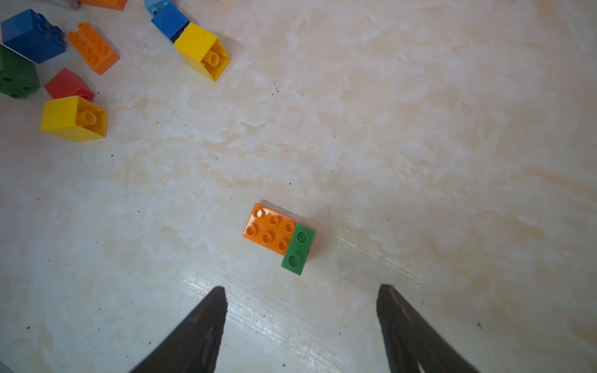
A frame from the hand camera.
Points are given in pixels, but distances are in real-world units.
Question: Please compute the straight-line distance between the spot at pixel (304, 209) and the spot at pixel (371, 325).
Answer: Roughly 110 mm.

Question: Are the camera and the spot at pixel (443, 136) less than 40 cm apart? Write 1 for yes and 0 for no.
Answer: 1

